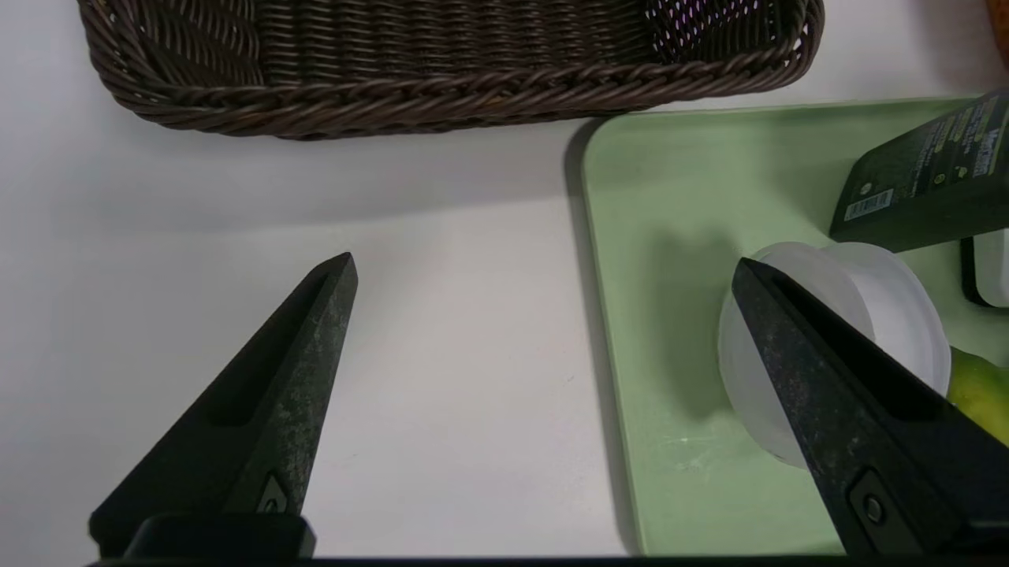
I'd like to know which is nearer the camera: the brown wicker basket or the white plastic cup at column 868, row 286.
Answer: The white plastic cup
